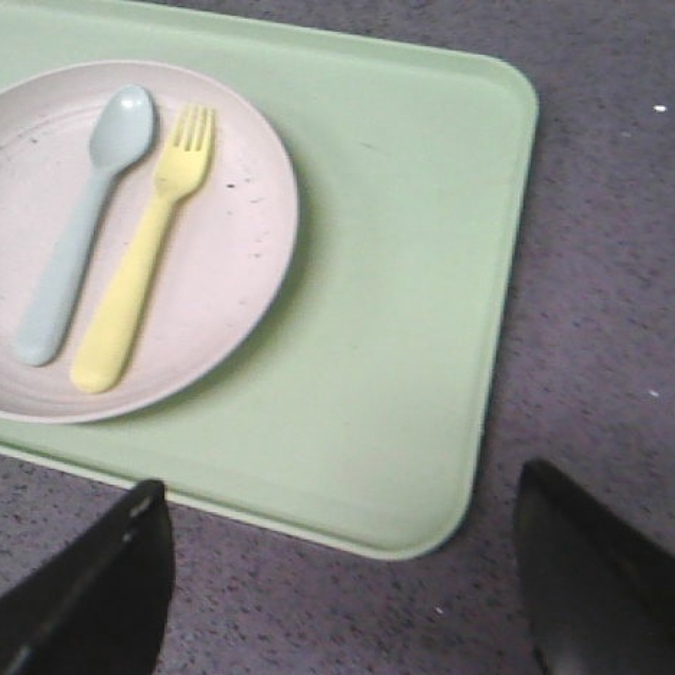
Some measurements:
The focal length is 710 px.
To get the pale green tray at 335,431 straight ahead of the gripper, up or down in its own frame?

Down.

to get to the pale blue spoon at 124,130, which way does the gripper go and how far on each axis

11.7 cm left, then 3.7 cm up, then 29.1 cm forward.

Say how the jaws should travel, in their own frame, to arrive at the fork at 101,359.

11.1 cm left, then 5.6 cm down, then 19.9 cm forward.

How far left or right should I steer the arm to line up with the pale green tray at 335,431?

0.5 cm left.

